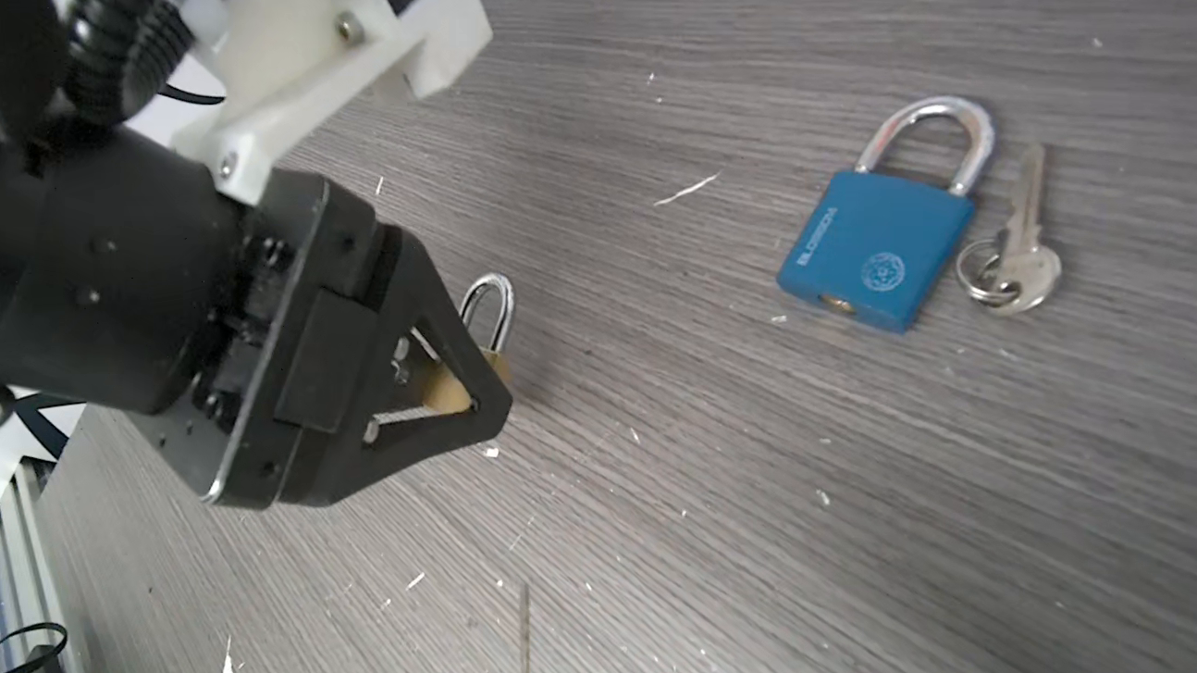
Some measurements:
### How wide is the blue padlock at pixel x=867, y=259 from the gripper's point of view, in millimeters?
36 mm.

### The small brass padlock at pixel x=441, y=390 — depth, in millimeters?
208 mm.

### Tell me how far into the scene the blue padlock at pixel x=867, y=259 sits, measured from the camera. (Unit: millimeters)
169 mm.

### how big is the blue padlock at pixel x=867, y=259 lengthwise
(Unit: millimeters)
65 mm.

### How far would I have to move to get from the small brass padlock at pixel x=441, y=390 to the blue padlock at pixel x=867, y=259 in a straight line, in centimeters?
13.2 cm.

